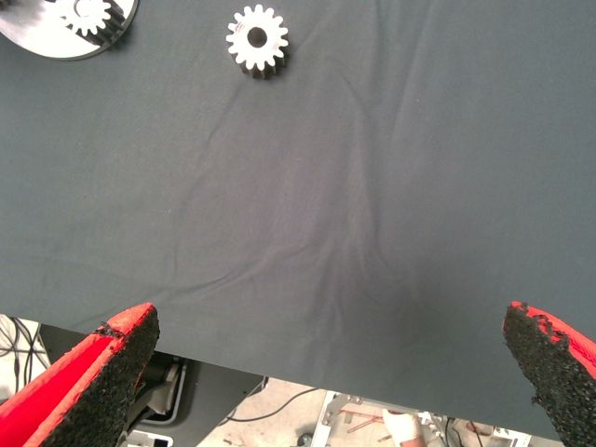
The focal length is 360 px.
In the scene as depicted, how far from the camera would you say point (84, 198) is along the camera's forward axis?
0.338 meters

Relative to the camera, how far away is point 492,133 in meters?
0.341

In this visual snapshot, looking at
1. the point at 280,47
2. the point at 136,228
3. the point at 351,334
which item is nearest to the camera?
the point at 280,47

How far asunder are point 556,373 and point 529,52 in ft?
1.151

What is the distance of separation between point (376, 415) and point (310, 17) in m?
1.351

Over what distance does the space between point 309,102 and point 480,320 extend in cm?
28.1

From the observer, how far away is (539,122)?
0.340m

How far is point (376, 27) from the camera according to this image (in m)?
0.323

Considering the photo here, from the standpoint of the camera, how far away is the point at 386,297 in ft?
1.193

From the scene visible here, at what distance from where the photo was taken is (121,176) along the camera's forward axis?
0.337 meters

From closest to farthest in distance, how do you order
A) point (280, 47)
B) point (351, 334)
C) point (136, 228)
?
point (280, 47) < point (136, 228) < point (351, 334)

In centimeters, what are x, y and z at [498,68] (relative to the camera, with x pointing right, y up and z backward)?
(18.3, 14.1, -33.2)

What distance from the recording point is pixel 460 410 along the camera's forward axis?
1.258 ft

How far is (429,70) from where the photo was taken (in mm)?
331

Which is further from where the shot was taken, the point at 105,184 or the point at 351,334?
the point at 351,334

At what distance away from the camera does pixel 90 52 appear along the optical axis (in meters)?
0.315

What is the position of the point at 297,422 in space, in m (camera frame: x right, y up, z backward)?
(-0.022, -0.738, -1.286)

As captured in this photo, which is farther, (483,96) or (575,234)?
(575,234)

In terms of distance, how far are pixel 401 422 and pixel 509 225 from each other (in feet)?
3.664

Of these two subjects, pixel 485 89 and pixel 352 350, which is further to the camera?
pixel 352 350

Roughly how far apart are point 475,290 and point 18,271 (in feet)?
1.496

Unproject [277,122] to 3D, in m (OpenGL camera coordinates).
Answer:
(-0.024, 0.090, -0.334)

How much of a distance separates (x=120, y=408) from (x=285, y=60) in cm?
31.1
